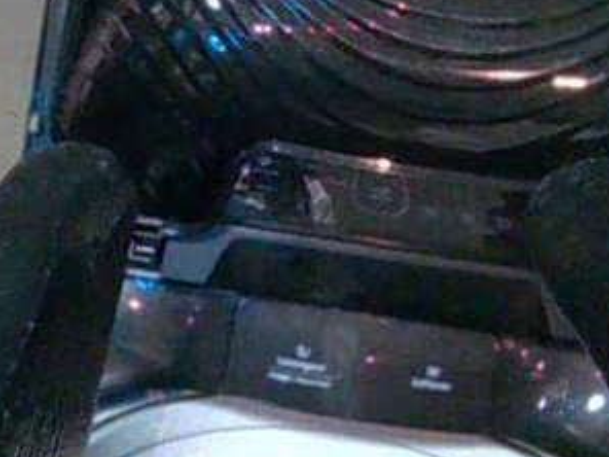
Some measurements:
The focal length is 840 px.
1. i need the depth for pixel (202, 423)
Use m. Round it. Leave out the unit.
0.51
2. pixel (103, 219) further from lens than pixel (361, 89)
Nope
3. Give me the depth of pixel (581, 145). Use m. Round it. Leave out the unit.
0.46
